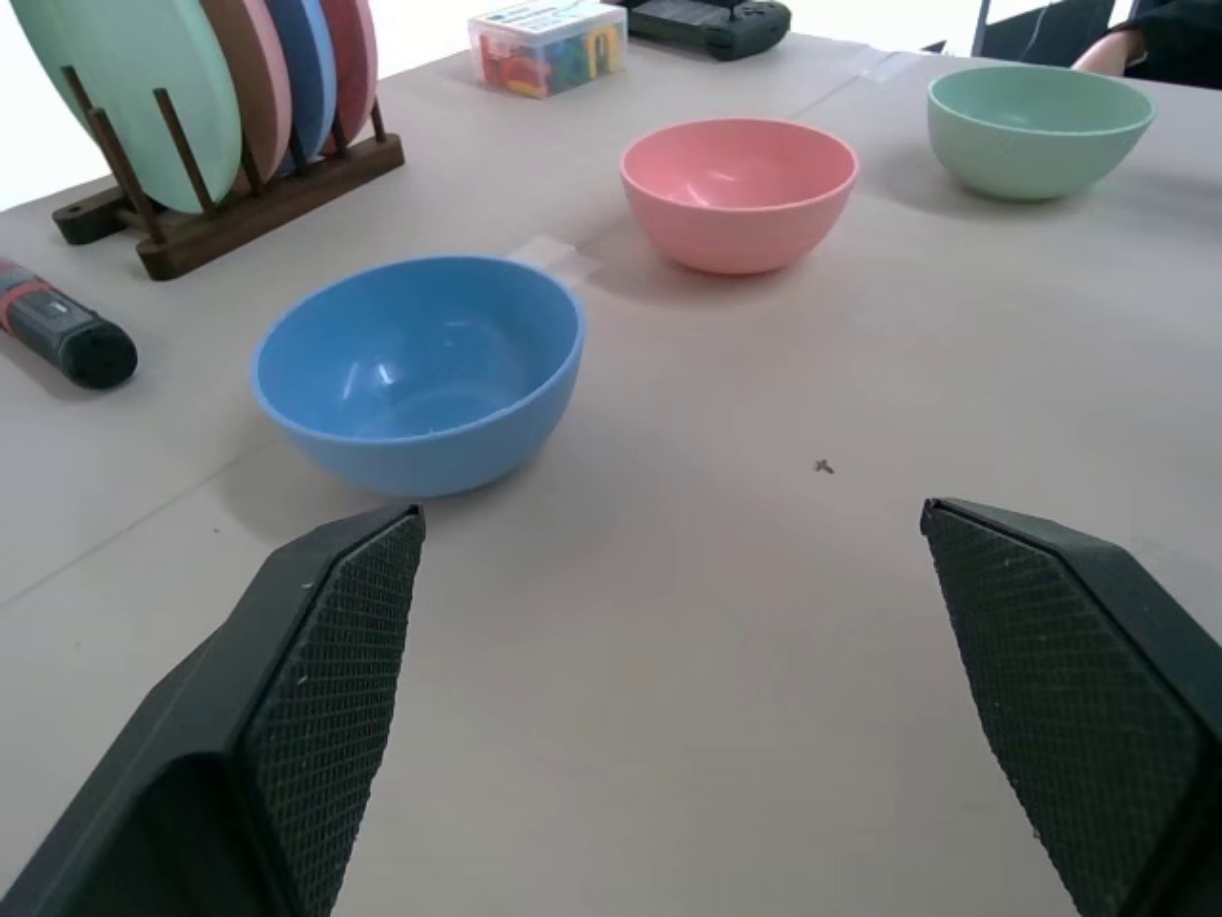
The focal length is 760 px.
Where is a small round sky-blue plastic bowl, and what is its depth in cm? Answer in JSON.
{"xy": [419, 371], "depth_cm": 34.5}
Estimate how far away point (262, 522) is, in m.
0.30
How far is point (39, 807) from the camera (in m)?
0.22
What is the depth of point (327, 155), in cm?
54.4
